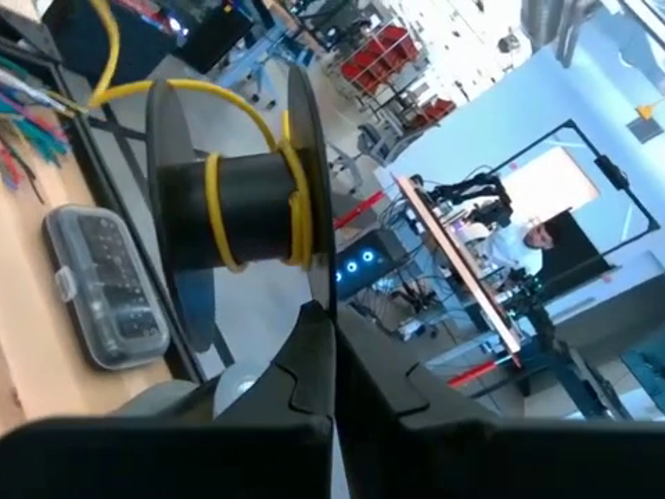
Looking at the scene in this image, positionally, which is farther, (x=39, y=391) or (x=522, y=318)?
(x=522, y=318)

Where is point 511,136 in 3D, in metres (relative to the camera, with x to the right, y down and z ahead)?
(1.559, -0.992, 4.089)

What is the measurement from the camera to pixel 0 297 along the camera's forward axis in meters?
0.313

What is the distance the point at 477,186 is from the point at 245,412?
3281 millimetres

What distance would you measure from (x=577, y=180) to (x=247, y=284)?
2781 millimetres

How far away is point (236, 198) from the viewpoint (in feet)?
0.377

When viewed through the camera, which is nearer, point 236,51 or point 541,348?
point 541,348

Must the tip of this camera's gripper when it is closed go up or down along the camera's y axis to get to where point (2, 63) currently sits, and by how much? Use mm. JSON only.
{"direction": "up", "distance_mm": 208}

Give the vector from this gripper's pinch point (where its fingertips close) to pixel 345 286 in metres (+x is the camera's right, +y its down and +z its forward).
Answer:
(0.075, 0.208, 2.703)

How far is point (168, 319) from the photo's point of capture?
41.4cm

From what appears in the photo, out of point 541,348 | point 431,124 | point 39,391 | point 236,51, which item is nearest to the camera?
point 39,391

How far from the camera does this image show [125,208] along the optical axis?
0.452 m

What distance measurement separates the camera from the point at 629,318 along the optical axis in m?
3.368

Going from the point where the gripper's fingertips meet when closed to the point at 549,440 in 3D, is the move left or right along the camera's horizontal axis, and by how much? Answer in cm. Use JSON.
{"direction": "right", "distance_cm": 1.7}

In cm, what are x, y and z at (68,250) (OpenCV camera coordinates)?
(-22.4, 0.1, 35.8)

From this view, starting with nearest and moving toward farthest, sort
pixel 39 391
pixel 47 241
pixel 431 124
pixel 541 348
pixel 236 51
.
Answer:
pixel 39 391 → pixel 47 241 → pixel 541 348 → pixel 236 51 → pixel 431 124

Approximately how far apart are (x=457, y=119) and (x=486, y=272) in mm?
1708

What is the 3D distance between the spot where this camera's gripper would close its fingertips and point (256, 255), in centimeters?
2.9

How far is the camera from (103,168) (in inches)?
18.26

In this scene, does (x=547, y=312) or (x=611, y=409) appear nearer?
(x=611, y=409)

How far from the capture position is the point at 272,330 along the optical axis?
7.015 ft

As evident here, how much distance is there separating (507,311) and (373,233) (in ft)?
3.720

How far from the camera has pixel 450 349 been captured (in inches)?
128.01

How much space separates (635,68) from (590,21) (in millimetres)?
590

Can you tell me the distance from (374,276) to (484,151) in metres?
2.034

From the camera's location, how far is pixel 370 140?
4421 millimetres

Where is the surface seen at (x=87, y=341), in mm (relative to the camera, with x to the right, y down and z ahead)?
(-196, 74, 341)
